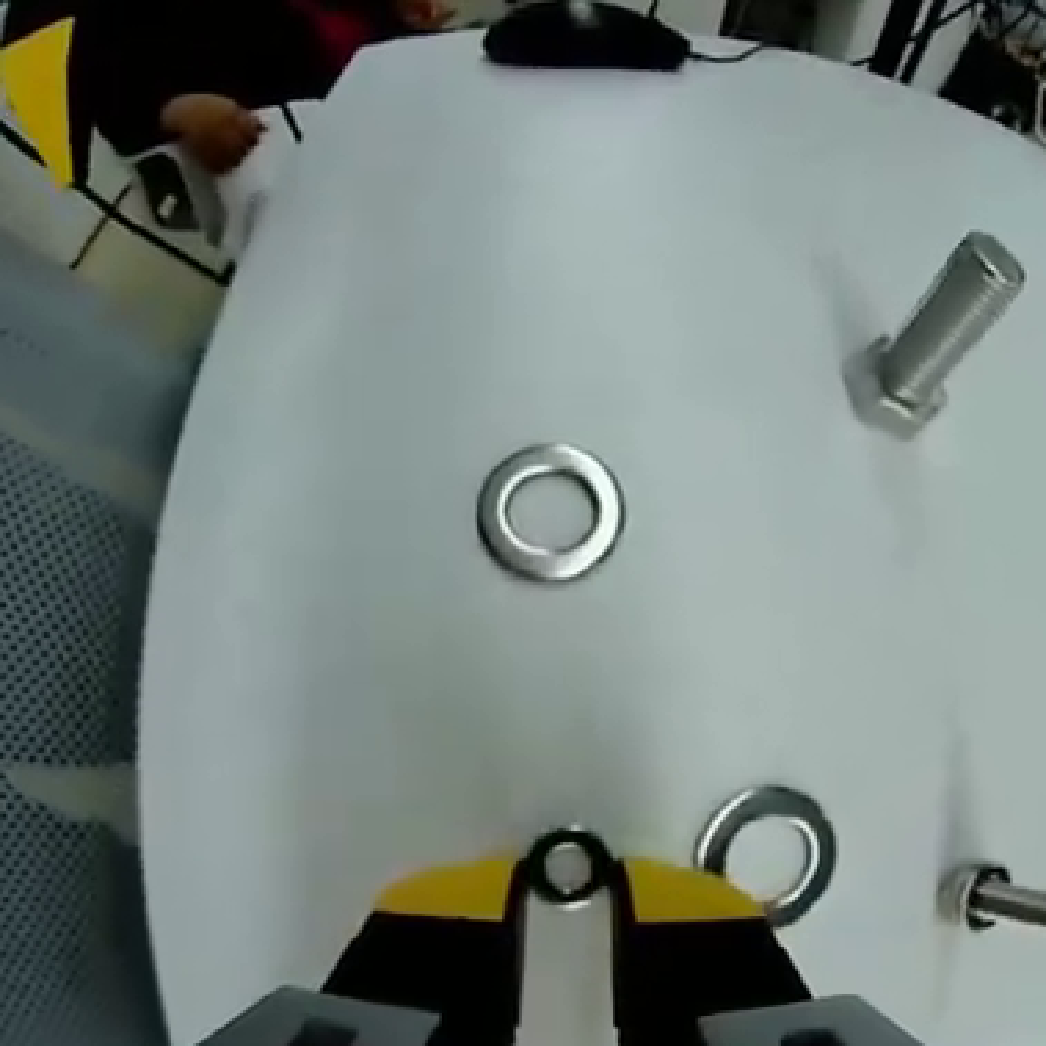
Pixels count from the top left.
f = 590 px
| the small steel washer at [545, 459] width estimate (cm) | 3.6 |
